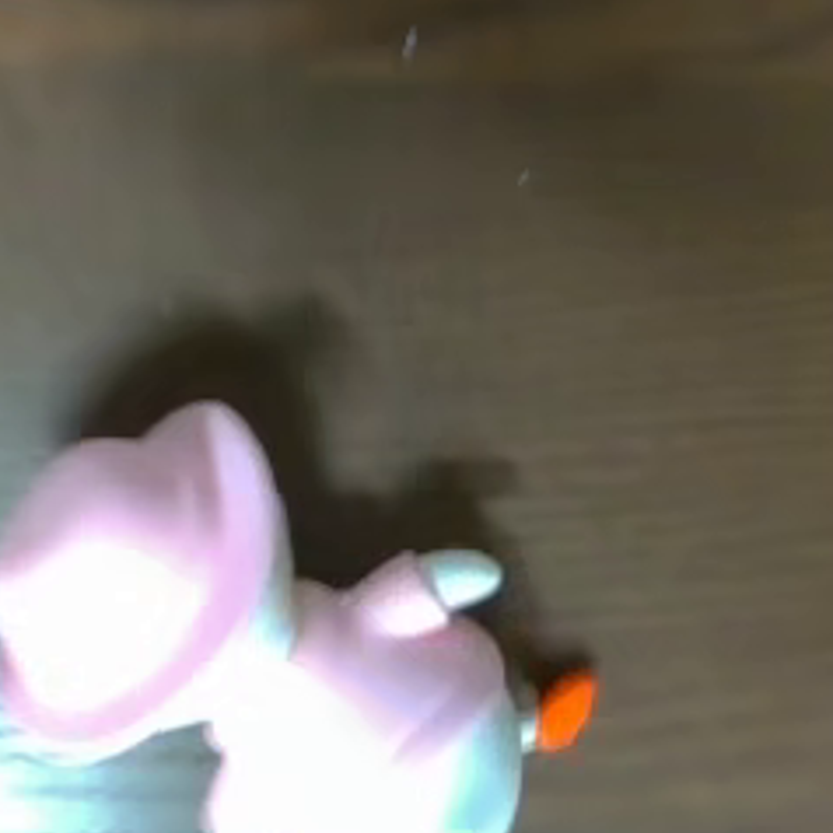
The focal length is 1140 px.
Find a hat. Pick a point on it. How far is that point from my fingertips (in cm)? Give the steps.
Where the fingertips would meet: at (291, 807), depth ≈ 9.5 cm
Hat: at (131, 572), depth ≈ 18.2 cm
Forward = object depth − fingertip depth = 18.2 − 9.5 = 8.7 cm
Right of the fingertips ≈ -2.6 cm
Down from the fingertips ≈ -0.6 cm
Total distance = √(forward² + right² + down²) = √(8.7² + (-2.6)² + (-0.6)²) = 9.1 cm
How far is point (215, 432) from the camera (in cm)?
19.6
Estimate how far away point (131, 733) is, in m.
0.18
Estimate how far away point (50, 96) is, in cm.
22.2
